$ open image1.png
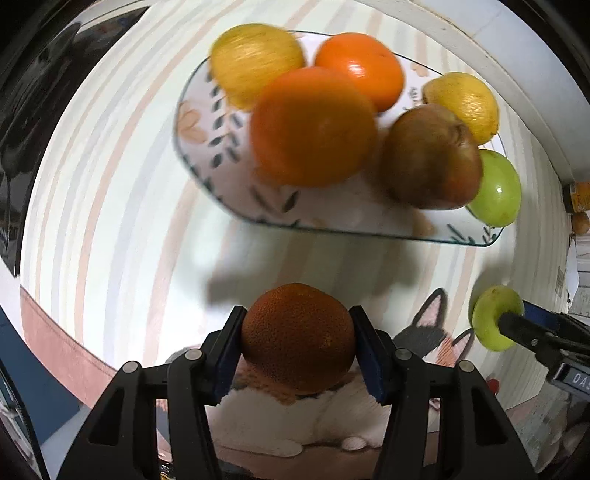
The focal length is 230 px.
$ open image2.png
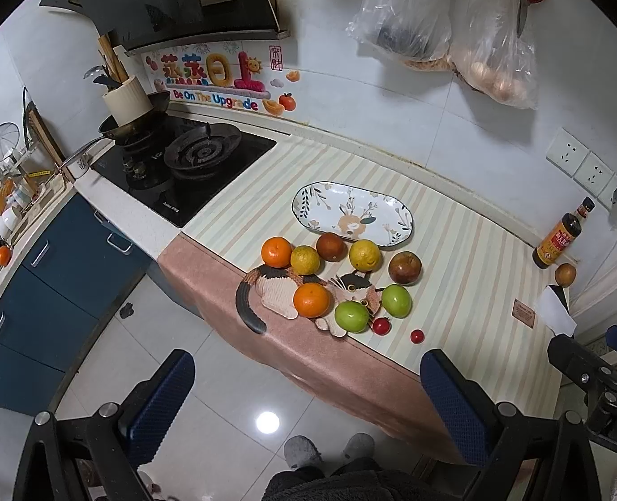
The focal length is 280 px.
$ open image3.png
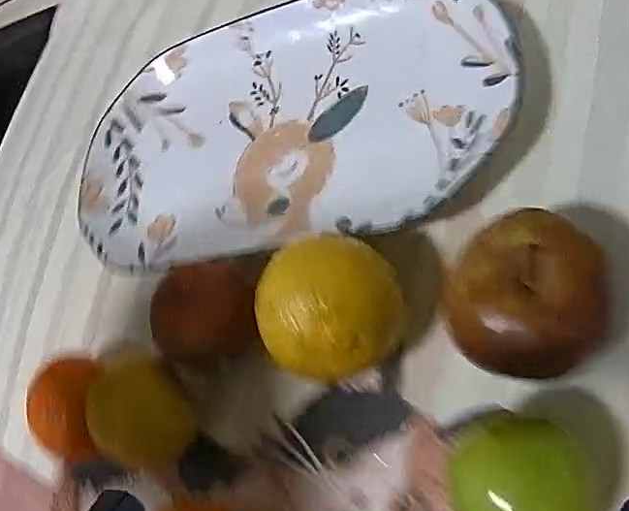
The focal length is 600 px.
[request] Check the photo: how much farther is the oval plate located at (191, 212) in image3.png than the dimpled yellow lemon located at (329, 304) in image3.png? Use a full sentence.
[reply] The oval plate located at (191, 212) in image3.png is more remote from the camera than the dimpled yellow lemon located at (329, 304) in image3.png by 0.113 metres.
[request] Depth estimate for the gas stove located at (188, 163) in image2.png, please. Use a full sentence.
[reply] The gas stove located at (188, 163) in image2.png lies at roughly 0.736 metres from the camera.
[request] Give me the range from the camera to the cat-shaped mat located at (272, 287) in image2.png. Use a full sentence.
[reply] The cat-shaped mat located at (272, 287) in image2.png appears at a camera distance of 0.534 metres.
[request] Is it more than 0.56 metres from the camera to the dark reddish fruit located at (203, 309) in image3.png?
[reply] no
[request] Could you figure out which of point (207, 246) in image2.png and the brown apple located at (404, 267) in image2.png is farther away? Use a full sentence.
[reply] Looking at point (207, 246) in image2.png and the brown apple located at (404, 267) in image2.png, the one further back is point (207, 246) in image2.png.
